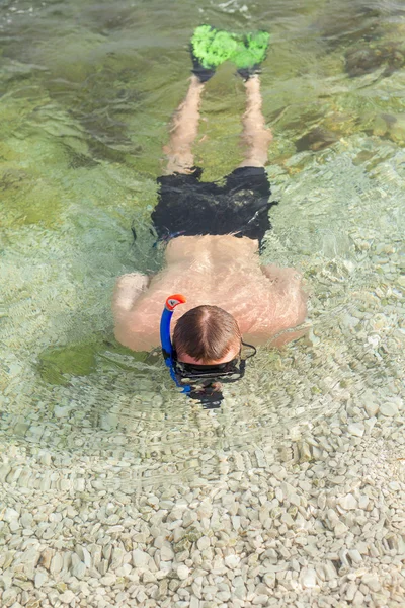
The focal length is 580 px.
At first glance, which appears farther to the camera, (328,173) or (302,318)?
(328,173)

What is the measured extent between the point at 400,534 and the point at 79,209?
399 cm

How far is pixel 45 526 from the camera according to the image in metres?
3.26

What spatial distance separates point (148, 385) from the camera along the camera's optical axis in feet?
13.2

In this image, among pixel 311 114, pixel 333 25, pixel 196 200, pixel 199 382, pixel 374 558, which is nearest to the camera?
pixel 374 558

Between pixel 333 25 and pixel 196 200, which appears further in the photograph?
pixel 333 25

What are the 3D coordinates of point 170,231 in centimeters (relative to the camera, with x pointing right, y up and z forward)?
(-27, 61, 493)

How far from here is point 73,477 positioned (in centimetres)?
350

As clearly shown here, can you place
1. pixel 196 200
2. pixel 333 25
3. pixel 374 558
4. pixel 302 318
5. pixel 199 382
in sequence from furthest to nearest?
pixel 333 25, pixel 196 200, pixel 302 318, pixel 199 382, pixel 374 558

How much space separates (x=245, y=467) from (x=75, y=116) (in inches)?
194

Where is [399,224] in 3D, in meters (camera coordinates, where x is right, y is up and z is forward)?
(1.70, 0.69, 5.05)

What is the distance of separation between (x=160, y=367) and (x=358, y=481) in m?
1.51

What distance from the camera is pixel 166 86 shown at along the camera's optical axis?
7.19 meters

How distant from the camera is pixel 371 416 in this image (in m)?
3.64

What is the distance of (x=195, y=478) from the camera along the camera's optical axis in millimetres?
3451

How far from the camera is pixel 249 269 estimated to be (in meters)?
4.50

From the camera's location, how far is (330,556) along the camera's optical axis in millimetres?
2982

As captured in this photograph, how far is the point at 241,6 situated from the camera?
27.2 feet

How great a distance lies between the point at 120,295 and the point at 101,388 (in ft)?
2.56

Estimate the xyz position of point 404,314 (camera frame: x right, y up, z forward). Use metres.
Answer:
(1.48, -0.08, 4.28)

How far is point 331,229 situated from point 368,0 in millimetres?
5073

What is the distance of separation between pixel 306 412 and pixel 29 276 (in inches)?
103

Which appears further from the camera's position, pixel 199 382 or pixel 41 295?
pixel 41 295
